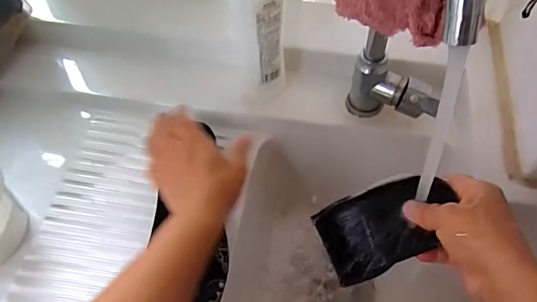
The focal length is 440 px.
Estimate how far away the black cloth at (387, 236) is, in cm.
42.2
